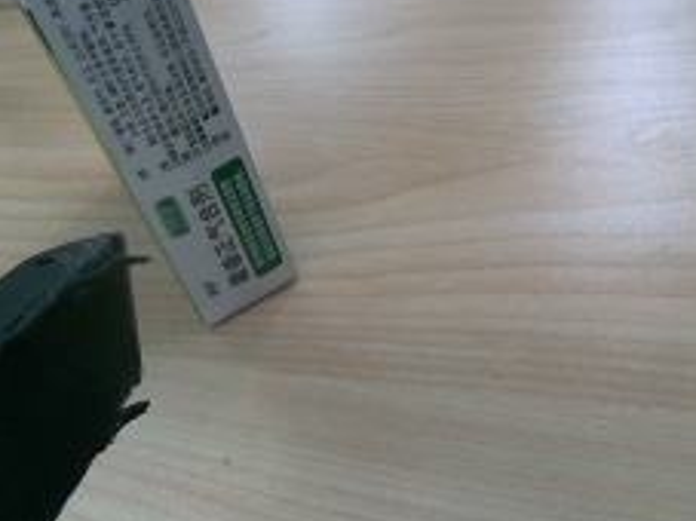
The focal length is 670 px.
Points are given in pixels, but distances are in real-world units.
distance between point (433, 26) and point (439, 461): 8.1 inches
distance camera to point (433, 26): 11.2 inches
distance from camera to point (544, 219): 7.2 inches
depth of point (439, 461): 5.4 inches
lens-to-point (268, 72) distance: 11.0 inches
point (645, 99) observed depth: 8.5 inches
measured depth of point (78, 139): 10.4 inches
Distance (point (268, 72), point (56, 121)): 3.5 inches
